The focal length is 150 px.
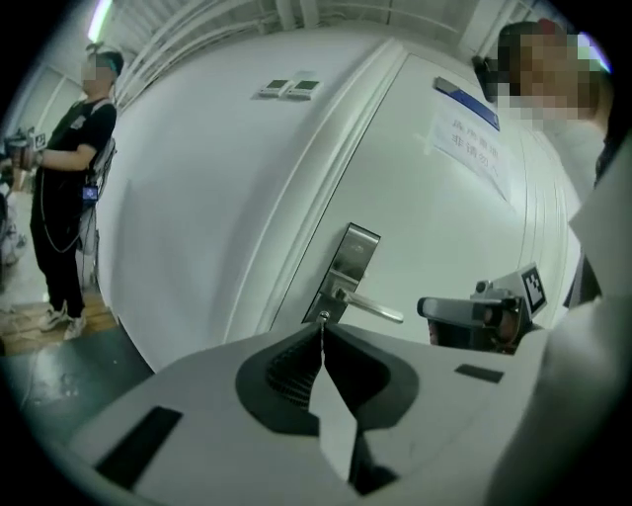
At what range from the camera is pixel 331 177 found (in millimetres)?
301

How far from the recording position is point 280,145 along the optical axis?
0.321 metres

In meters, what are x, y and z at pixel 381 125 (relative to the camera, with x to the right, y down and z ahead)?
(0.160, -0.321, 0.291)

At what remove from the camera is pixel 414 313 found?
28.1 centimetres

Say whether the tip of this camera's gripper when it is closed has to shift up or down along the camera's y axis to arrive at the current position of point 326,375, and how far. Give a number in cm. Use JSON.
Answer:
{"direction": "down", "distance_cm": 24.8}

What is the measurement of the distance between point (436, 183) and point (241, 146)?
510mm

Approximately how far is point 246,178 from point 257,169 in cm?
3.5

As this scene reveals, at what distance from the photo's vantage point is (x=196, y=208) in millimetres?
353

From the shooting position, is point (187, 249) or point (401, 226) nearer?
point (401, 226)

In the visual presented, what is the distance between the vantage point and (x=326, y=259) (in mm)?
304

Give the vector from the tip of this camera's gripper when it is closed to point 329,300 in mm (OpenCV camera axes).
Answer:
(15, 46, 184)

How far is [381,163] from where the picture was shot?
0.292 meters

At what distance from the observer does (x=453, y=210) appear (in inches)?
10.53

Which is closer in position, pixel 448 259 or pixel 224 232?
pixel 448 259

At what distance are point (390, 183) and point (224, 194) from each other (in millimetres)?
406

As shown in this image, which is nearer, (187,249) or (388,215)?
(388,215)

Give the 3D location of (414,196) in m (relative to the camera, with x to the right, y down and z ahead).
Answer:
(0.211, -0.123, 0.283)

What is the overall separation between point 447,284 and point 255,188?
501 mm

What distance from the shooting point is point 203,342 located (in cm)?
34.7

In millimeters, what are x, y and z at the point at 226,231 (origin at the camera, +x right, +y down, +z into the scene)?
(-228, -51, 336)

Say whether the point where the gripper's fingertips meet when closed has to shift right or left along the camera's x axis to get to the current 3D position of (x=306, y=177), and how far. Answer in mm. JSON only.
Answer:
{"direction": "left", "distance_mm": 32}

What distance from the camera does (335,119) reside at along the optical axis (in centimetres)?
28.2

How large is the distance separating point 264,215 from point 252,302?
0.637ft

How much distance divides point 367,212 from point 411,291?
191 mm

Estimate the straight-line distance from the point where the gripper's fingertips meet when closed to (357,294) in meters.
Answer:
0.206
